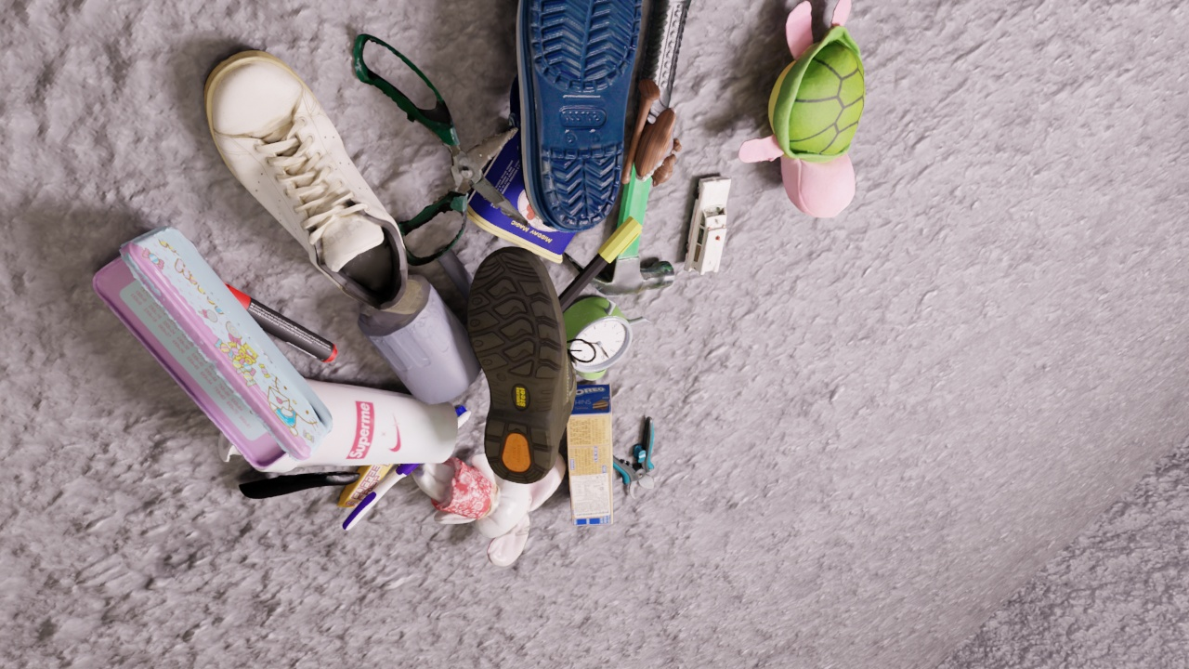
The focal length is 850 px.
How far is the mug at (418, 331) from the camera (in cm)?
83.5
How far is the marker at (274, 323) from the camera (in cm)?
77.8
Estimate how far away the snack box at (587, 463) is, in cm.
106.3
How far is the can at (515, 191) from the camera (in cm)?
80.8
